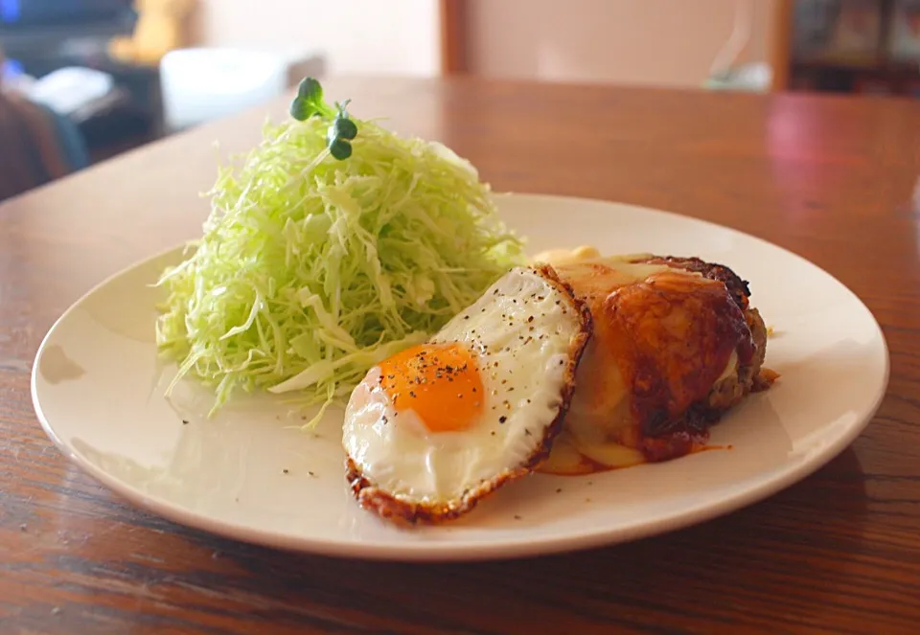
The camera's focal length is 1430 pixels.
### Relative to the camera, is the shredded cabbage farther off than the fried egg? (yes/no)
yes

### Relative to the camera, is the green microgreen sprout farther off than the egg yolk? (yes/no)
yes

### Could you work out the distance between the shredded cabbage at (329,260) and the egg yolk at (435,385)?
Approximately 9.9 centimetres.

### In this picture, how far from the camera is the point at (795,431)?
39.4 centimetres, roughly.

